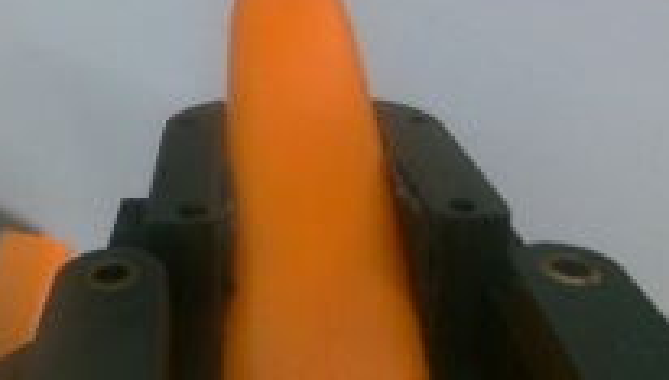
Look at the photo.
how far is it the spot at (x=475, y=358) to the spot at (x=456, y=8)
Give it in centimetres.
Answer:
20.7
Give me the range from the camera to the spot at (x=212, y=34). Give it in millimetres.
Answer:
241
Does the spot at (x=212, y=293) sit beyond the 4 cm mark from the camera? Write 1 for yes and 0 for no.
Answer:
1
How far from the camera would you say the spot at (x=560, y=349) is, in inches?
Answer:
2.5
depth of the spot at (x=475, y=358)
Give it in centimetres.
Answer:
8.5
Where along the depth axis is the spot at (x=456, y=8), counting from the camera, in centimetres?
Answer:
27.0
